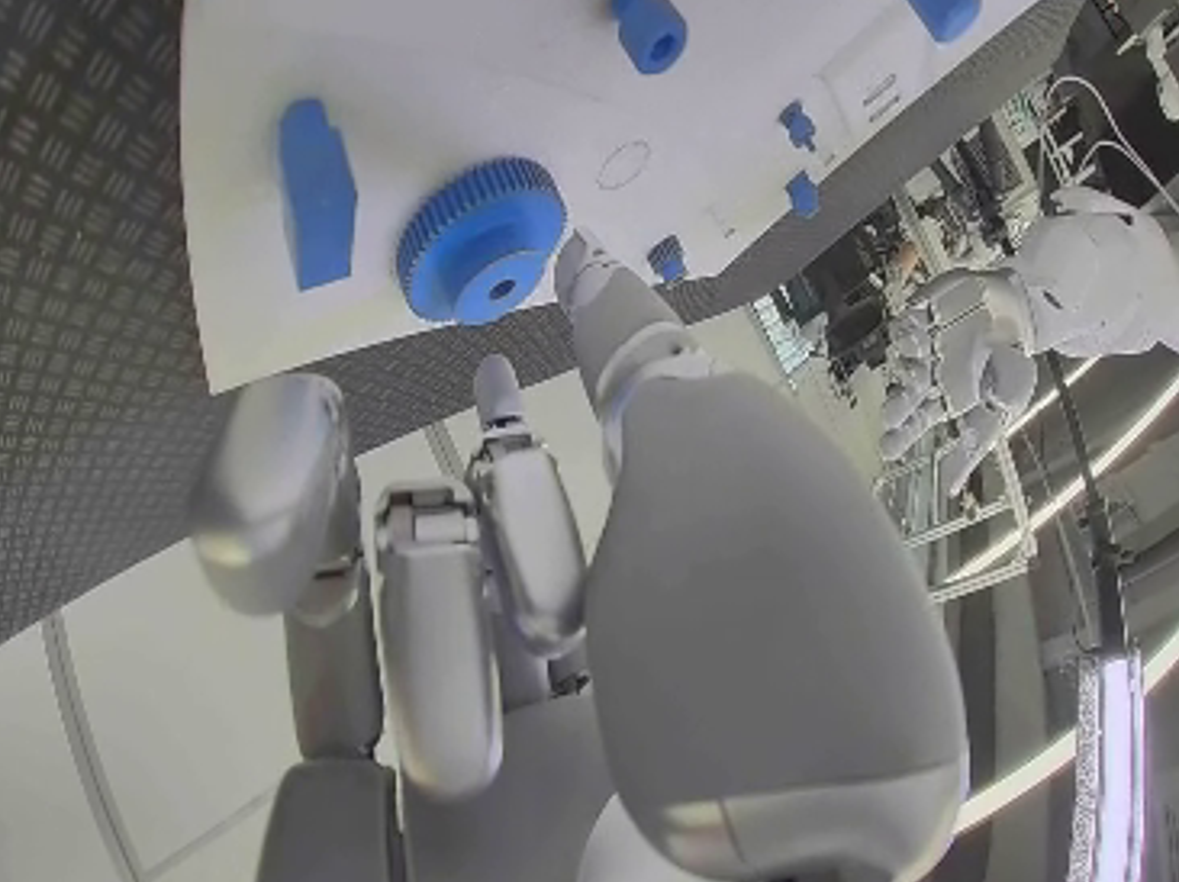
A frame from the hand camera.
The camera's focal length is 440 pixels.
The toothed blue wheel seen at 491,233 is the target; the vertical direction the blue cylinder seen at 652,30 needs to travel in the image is down.
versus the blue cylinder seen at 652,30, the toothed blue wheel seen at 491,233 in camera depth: farther
